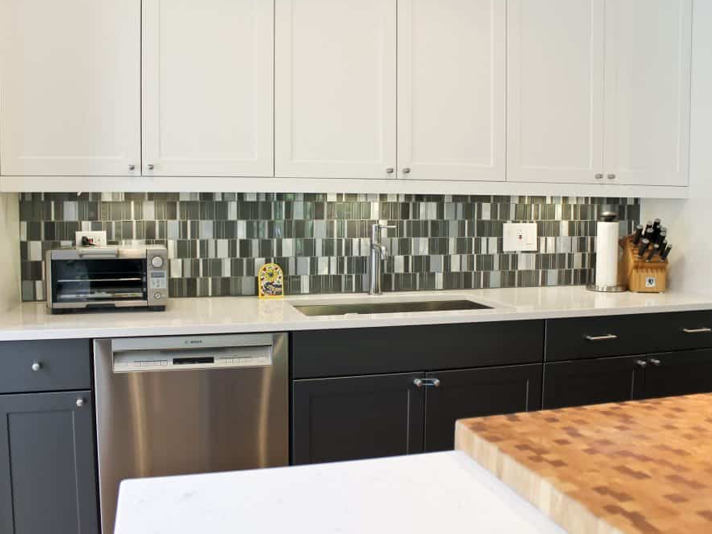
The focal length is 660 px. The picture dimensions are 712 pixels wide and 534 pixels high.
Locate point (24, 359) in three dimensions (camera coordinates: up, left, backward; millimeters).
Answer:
(-282, 1009, -2000)

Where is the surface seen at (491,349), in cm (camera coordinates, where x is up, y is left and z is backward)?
(-31, -50, -246)

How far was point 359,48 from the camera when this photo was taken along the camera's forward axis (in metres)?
2.56

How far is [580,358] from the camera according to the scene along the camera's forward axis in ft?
8.53

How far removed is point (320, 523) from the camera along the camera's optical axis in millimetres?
848

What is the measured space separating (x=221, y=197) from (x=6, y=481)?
1.30 m

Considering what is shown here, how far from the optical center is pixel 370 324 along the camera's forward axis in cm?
229

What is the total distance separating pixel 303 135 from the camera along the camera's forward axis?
2.51 meters

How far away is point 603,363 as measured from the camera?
2634 mm

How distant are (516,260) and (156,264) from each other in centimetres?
173

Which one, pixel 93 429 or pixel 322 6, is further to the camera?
pixel 322 6

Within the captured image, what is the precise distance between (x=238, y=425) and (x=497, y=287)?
60.4 inches

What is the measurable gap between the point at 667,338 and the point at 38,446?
7.84 ft

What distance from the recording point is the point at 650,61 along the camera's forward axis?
300cm

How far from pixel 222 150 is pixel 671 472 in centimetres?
191

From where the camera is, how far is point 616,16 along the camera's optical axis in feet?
9.60

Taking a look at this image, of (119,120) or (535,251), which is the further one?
(535,251)

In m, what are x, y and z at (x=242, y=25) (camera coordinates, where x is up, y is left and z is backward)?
(0.89, 0.42, -2.42)

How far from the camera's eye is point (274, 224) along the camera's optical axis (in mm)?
2826

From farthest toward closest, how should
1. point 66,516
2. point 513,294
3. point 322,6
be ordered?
point 513,294 → point 322,6 → point 66,516

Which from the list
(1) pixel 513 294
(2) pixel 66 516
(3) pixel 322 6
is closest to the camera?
(2) pixel 66 516

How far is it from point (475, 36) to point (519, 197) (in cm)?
82

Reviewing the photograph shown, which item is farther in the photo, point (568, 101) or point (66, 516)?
point (568, 101)
